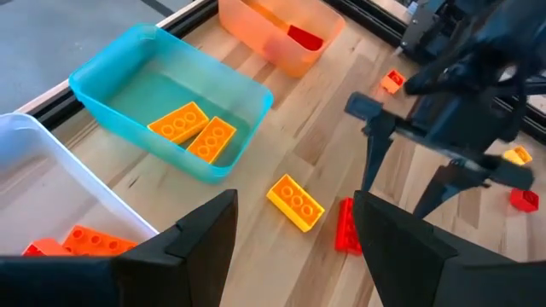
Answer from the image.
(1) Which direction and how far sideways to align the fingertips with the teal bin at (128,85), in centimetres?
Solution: Left: 20.0 centimetres
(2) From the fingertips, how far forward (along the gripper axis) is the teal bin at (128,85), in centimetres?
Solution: 26.7 centimetres
